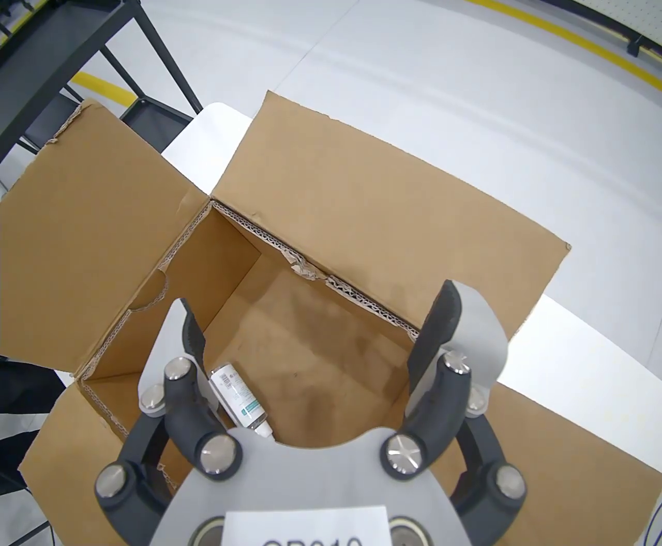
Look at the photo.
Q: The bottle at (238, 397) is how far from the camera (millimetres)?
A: 326
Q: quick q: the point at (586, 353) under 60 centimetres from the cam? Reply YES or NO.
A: YES
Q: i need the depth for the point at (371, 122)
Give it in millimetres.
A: 1165
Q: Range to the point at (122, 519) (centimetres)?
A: 6.1
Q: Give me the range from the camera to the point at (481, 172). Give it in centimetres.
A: 106.5
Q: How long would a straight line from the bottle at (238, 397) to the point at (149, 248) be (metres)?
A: 0.211
